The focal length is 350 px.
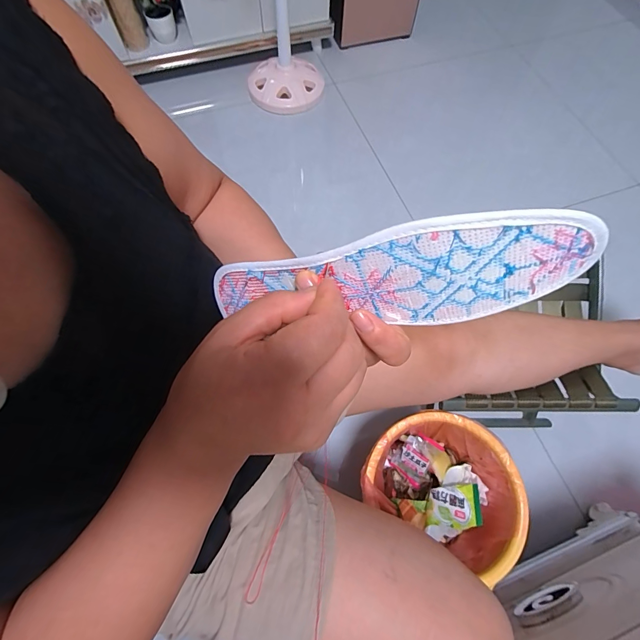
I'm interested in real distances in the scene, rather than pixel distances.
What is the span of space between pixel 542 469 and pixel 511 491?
1.065 feet

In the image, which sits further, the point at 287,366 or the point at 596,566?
the point at 596,566

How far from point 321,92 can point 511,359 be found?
1.159 meters

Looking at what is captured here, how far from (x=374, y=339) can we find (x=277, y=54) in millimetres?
1435

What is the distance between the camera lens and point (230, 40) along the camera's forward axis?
121.9 centimetres

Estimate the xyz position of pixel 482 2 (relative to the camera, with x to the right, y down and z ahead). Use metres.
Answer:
(0.705, -1.377, 1.511)

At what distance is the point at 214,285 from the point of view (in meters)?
0.277

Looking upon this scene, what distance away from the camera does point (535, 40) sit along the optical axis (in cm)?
143.9

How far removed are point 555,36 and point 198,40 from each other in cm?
142.5

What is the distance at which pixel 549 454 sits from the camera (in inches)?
32.48

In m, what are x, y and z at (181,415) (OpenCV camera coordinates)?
(-0.071, 0.049, 0.180)

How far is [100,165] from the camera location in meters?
0.215

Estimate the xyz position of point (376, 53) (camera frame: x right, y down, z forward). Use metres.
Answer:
(0.228, -1.077, 1.407)

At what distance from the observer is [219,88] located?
4.118 feet

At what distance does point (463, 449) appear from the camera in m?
0.656

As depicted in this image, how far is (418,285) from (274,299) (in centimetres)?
8.6

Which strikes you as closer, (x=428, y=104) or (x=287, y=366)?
(x=287, y=366)

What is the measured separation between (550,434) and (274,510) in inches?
30.18

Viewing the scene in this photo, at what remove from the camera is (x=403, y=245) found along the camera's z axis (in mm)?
186

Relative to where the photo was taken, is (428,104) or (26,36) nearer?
(26,36)

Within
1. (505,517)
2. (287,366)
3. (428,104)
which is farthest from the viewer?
(428,104)

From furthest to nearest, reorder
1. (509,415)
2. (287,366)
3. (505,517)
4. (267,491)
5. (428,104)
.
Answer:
(428,104), (509,415), (505,517), (267,491), (287,366)

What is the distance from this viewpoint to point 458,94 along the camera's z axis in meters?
1.326
